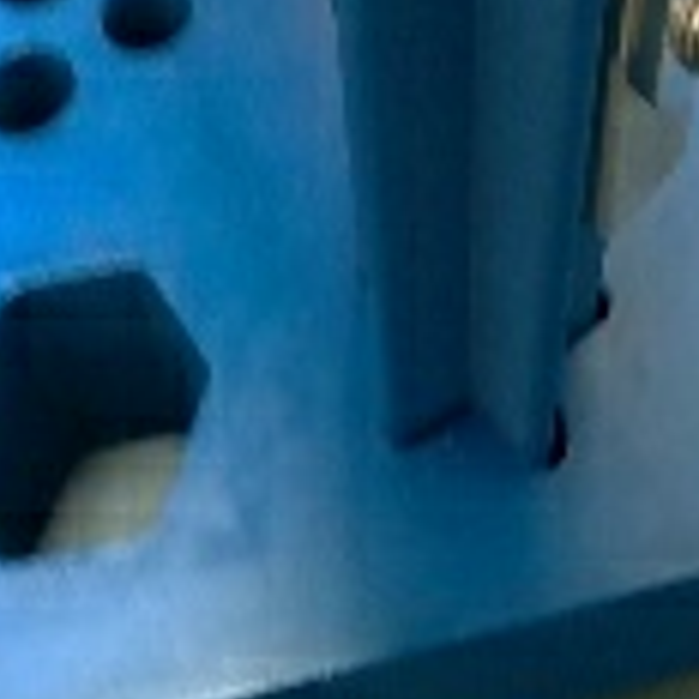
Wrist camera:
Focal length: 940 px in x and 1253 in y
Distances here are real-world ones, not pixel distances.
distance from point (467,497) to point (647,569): 3.1 cm
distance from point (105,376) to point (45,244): 2.8 cm
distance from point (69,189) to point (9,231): 1.2 cm
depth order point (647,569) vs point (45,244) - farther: point (45,244)
